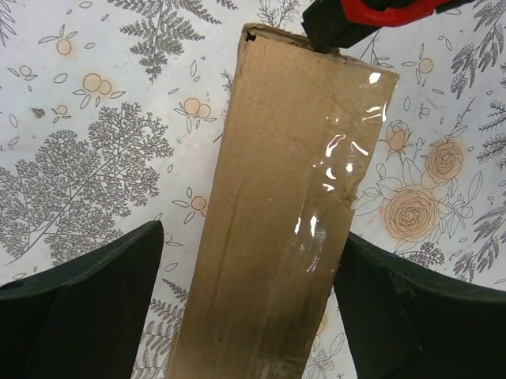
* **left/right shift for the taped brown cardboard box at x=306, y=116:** Right 2.1 centimetres.
